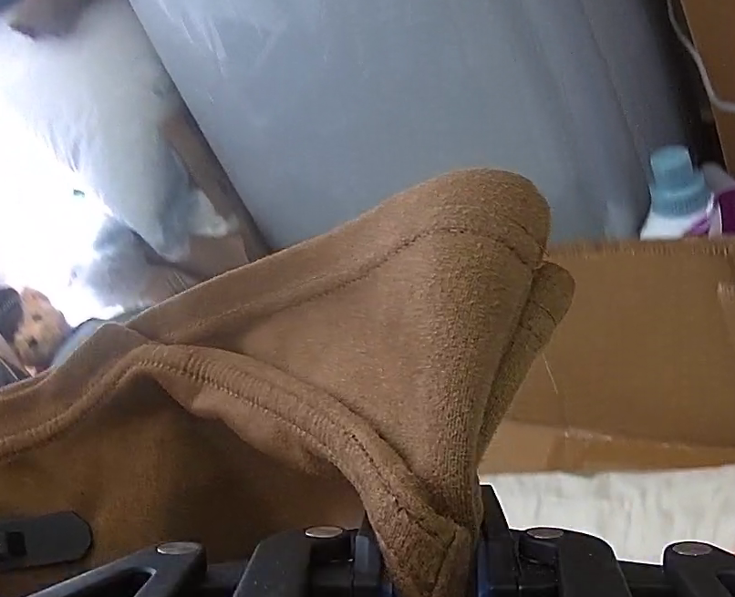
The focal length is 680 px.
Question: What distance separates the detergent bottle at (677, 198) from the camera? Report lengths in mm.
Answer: Approx. 554 mm.

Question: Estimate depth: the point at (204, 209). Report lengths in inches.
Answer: Approx. 33.0 in.

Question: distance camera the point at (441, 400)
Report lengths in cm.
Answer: Approx. 11.8 cm.

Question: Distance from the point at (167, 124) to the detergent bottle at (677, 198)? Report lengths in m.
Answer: Approx. 0.583 m.

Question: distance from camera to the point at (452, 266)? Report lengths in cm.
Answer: Approx. 12.9 cm.

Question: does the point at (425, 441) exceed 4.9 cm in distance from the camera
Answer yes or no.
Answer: Yes.

